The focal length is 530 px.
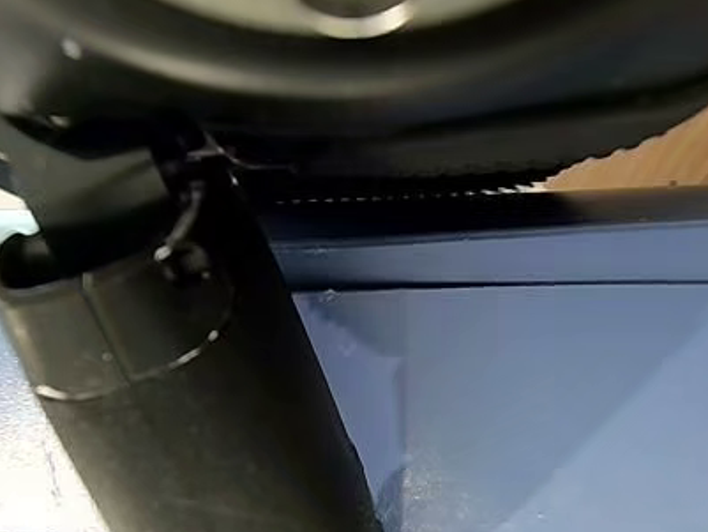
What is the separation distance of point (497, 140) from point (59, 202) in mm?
50

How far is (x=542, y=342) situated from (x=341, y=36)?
2.44 inches

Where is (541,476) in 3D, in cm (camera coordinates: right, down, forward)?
(3.5, 3.9, 9.7)

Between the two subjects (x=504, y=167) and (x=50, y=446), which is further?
(x=50, y=446)

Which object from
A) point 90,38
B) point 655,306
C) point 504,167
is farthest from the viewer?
point 655,306

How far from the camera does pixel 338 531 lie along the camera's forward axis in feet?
0.228

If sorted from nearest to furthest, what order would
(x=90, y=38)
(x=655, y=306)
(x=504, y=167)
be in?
1. (x=90, y=38)
2. (x=504, y=167)
3. (x=655, y=306)

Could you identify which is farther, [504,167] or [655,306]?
[655,306]

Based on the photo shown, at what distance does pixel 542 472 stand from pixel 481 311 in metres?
0.035

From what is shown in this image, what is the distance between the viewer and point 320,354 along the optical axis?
0.091 m

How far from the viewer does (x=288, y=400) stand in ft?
0.218

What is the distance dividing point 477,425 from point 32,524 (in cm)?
10.1

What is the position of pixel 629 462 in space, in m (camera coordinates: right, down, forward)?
(0.051, 0.036, 0.096)

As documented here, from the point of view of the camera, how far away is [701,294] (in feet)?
0.298

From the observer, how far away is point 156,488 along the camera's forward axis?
0.064 meters

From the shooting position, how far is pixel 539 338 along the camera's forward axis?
0.298 ft

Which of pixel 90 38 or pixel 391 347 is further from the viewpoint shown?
pixel 391 347

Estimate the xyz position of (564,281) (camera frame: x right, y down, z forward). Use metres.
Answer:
(0.035, 0.003, 0.090)

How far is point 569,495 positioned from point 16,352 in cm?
9.6

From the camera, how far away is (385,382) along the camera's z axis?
9.3 cm

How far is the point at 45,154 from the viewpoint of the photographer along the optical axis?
0.194 ft

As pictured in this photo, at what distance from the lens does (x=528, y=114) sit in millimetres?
59
